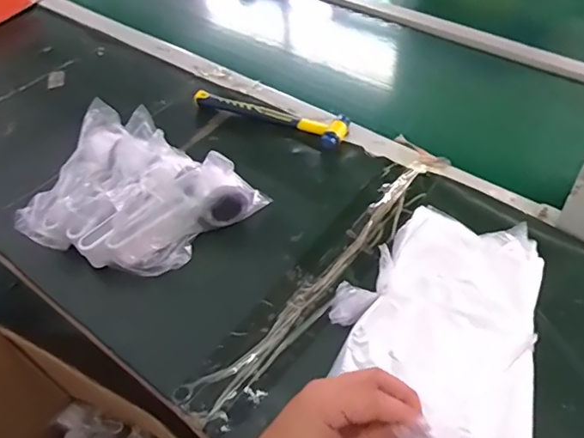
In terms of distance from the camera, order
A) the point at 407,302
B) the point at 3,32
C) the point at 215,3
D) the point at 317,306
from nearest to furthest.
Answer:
the point at 407,302
the point at 317,306
the point at 3,32
the point at 215,3

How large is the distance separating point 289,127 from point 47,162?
367 millimetres

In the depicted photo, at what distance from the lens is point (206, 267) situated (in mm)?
626

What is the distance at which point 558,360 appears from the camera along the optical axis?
1.536 feet

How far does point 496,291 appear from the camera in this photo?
1.533ft

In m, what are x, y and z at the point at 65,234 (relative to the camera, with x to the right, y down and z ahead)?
(-0.258, 0.018, 0.596)

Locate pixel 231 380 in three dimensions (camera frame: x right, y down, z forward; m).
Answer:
(-0.059, 0.157, 0.497)

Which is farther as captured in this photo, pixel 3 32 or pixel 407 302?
pixel 3 32

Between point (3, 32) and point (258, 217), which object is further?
point (3, 32)

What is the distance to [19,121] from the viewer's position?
80.9 centimetres

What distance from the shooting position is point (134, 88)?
0.85 meters

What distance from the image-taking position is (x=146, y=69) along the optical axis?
0.89 metres

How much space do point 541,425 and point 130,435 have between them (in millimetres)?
817

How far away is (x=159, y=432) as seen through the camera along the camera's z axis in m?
1.00

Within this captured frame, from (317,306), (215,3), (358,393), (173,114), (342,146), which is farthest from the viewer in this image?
(215,3)

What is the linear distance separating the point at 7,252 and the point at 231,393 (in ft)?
1.17

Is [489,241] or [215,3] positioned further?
[215,3]

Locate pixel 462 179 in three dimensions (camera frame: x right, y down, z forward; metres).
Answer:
(0.219, -0.050, 0.635)

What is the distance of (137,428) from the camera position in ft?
3.31

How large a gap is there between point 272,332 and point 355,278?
0.11 metres

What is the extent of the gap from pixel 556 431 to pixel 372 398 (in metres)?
0.22

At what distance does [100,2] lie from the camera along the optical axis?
1.56 m

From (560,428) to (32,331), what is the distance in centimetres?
115.3
